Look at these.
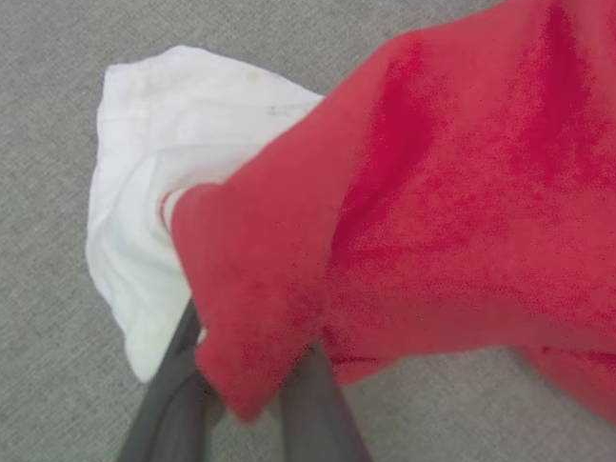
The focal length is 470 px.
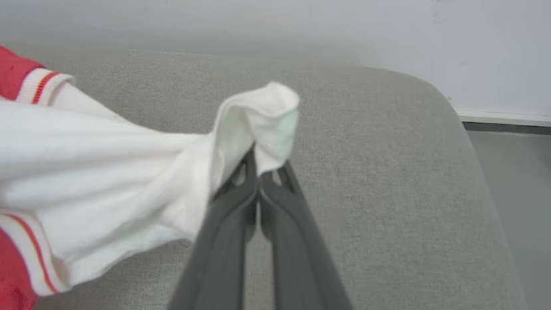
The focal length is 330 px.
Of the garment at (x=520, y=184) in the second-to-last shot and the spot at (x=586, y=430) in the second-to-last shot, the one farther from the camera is the spot at (x=586, y=430) in the second-to-last shot.
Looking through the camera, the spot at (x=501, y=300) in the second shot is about 0.311 metres away.
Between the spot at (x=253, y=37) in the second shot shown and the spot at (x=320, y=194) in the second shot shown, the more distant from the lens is the spot at (x=253, y=37) in the second shot shown.
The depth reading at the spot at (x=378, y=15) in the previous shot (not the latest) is 0.205 metres.
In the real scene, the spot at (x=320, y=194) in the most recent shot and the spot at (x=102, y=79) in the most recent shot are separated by 0.277 metres, point to point.
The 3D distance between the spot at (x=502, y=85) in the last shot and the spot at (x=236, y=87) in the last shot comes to 0.626 metres.
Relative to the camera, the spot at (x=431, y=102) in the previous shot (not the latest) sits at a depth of 0.143 metres.
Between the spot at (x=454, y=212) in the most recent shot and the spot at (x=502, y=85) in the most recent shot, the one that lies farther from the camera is the spot at (x=502, y=85) in the most recent shot.
